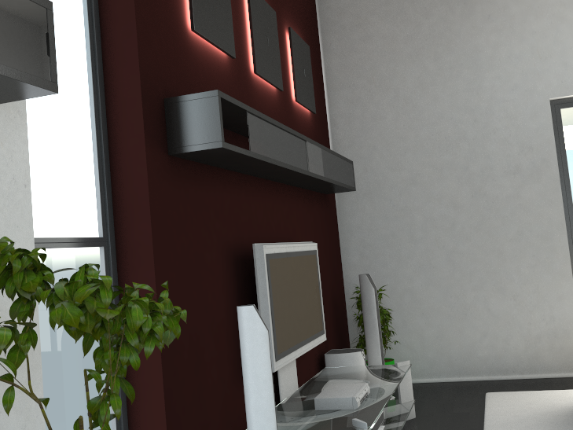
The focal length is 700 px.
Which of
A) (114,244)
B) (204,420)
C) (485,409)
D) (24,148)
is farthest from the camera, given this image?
(485,409)

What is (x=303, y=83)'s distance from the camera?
6.41m

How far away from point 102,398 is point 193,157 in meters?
2.24

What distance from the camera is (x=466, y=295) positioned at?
7039 millimetres

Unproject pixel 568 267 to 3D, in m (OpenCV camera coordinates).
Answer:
(2.73, 0.51, 6.78)

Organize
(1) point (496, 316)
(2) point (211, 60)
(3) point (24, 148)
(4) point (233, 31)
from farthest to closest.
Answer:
(1) point (496, 316) > (4) point (233, 31) > (2) point (211, 60) > (3) point (24, 148)

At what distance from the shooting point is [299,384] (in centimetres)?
544

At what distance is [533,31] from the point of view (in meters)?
6.92

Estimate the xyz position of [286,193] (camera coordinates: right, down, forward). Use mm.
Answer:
(0, -173, 5665)

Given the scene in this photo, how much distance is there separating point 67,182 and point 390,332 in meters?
4.64

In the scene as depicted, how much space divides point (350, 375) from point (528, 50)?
148 inches

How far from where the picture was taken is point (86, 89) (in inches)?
131

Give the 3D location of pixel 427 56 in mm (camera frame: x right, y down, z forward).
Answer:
(1466, -1655, 7216)

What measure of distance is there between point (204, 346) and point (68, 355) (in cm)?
97

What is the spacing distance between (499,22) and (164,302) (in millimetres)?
6067

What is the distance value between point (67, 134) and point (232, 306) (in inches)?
63.0

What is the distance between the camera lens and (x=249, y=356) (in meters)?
3.60

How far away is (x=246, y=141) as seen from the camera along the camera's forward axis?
484cm

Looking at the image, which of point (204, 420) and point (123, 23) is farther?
point (204, 420)

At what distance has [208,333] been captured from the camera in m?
3.88

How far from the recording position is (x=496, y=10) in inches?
277

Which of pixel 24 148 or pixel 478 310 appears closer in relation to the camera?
pixel 24 148

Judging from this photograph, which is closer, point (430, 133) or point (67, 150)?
point (67, 150)
